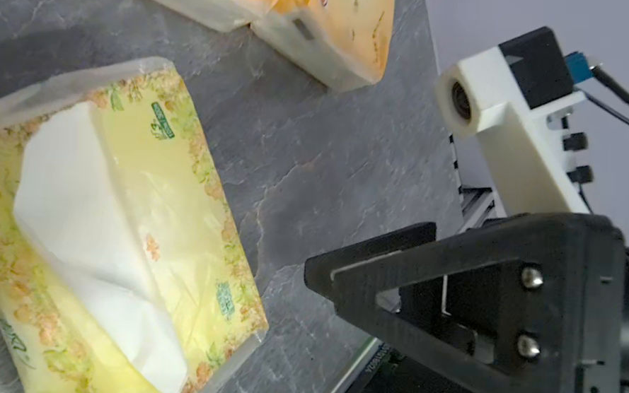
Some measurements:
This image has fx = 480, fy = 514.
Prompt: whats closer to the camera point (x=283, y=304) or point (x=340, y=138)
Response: Point (x=283, y=304)

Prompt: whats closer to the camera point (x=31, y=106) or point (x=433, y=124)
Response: Point (x=31, y=106)

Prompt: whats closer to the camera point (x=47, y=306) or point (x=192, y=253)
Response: Point (x=47, y=306)

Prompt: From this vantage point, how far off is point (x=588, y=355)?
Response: 15.7 centimeters

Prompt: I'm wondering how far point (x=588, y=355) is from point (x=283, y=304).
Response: 17.6 centimeters

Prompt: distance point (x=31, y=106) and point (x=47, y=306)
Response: 6.4 centimeters

